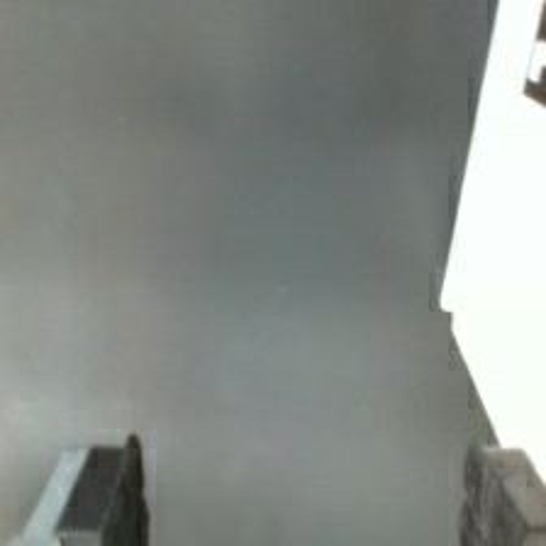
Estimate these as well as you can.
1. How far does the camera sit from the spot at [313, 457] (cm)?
14.5 cm
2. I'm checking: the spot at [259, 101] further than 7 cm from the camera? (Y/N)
Y
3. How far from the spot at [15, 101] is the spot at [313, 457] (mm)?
118 mm
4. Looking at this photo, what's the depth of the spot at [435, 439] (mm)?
142 mm
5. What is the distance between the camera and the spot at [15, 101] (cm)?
11.6 cm
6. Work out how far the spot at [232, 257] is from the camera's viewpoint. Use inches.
4.9 in
